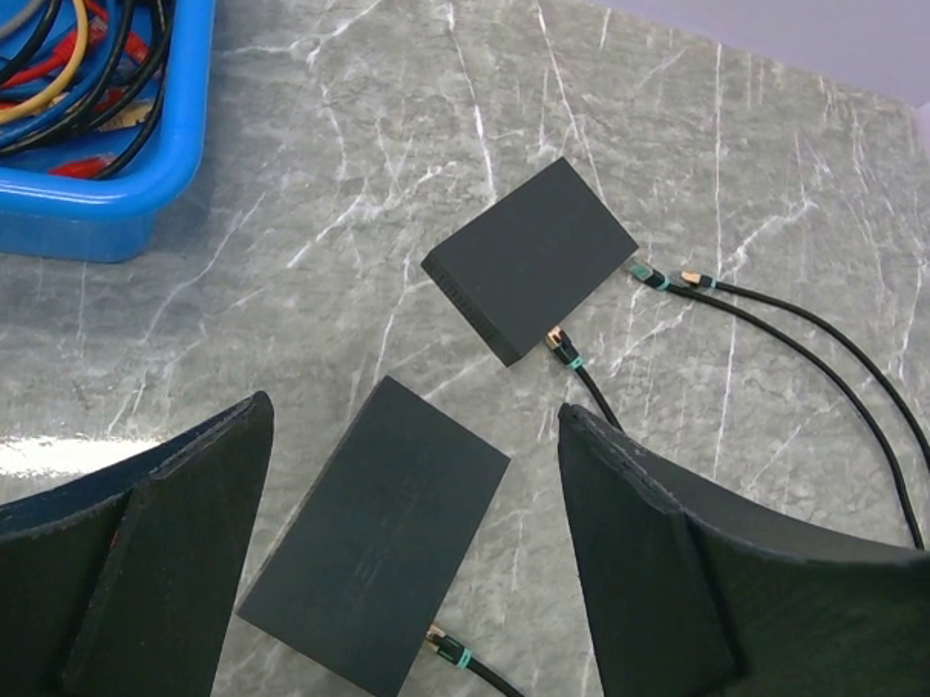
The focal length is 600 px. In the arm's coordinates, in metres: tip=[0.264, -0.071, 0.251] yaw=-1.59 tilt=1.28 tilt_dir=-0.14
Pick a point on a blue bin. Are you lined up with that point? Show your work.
Blue bin: at (5, 209)
Where the gripper would land if it went straight down: (283, 508)
Gap right in the picture ≈ -0.140 m
Gap up in the picture ≈ 0.100 m
Picture right, in the arm's axes = (cos(yaw), sin(yaw)) = (cos(-1.59), sin(-1.59)) = (-0.019, -1.000)
Picture up, in the arm's axes = (-sin(yaw), cos(yaw)) = (1.000, -0.019)
Move = gap right × picture right + gap up × picture up = -0.140 × (-0.019, -1.000) + 0.100 × (1.000, -0.019) = (0.103, 0.138) m
Target = tip + move = (0.264, -0.071) + (0.103, 0.138) = (0.367, 0.067) m
Length of the move = √(0.103² + 0.138²) = 0.172 m
Lined up (within 0.02 m)? 0.172 ≥ 0.02, so no
